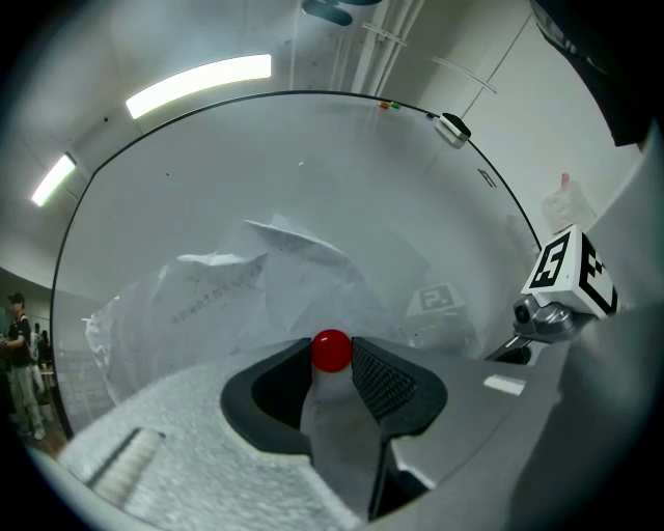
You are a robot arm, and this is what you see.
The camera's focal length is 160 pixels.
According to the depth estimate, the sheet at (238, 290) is 10.5 cm from the camera.
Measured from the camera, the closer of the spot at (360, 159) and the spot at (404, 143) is the spot at (360, 159).
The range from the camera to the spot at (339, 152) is 18.6 cm.
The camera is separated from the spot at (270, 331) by 10.2 cm.
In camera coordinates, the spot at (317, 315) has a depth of 11.3 cm.
